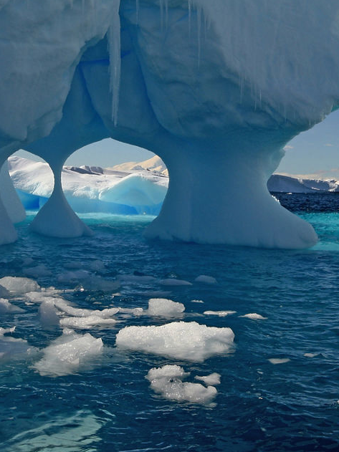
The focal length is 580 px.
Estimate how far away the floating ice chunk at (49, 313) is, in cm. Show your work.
Opposite edges: (47, 300), (47, 326)
True size ≈ 32.7 cm
Size in the image = 326 - 300 = 26 px
Depth = focal length × true size / size in the image = 580 × 32.7 / 26 = 729.5 cm
